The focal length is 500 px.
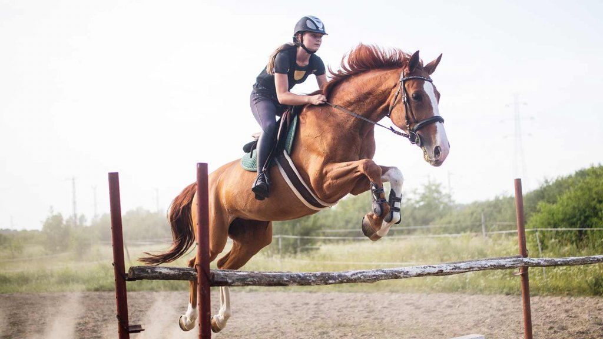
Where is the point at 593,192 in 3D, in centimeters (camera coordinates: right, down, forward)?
(559, 45, 961)

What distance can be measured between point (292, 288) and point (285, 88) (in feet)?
25.5

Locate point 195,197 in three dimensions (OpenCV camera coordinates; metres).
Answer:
(-1.05, 0.28, 4.96)

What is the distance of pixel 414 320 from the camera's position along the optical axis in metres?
6.96

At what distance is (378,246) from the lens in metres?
15.3

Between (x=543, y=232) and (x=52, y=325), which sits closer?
(x=52, y=325)

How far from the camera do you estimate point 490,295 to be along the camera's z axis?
8.59m

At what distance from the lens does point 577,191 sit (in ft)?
33.0

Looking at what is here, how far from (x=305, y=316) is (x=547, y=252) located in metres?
5.01

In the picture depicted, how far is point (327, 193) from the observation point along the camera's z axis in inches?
150

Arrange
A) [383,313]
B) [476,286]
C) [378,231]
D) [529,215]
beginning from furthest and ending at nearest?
[529,215]
[476,286]
[383,313]
[378,231]

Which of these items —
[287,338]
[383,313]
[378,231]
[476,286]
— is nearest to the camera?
[378,231]

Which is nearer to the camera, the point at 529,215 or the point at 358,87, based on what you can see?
the point at 358,87

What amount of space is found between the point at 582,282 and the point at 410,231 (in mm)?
15865

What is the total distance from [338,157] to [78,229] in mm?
13058

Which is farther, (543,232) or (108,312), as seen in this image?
(543,232)

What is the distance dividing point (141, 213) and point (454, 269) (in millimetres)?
21259

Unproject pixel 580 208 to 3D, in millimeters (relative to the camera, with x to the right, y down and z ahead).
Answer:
(5430, 763, 9773)

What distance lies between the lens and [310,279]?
3053 mm

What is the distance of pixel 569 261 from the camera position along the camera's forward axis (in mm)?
4914

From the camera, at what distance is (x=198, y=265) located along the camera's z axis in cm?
261

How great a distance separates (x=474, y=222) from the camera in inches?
793

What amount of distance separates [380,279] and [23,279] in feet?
35.2
